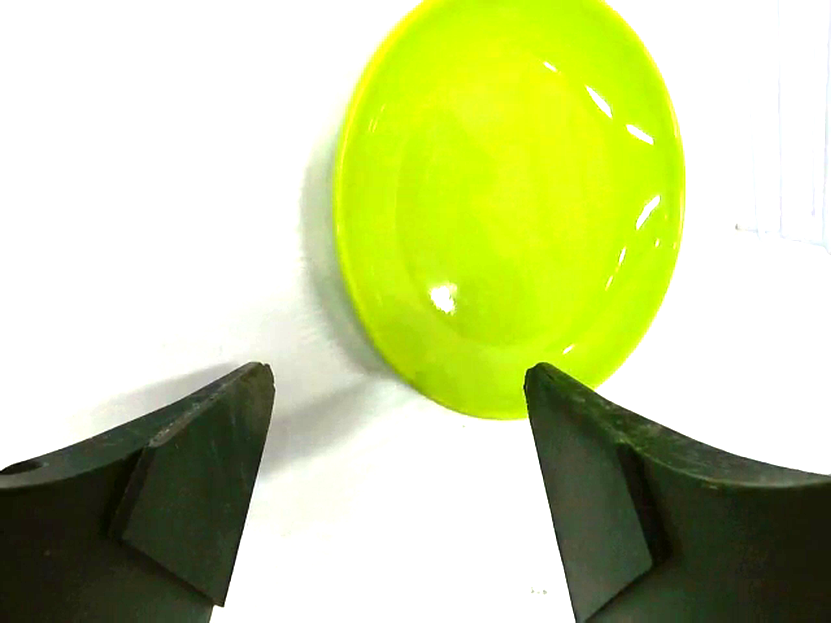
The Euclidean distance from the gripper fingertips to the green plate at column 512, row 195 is 3.3 in.
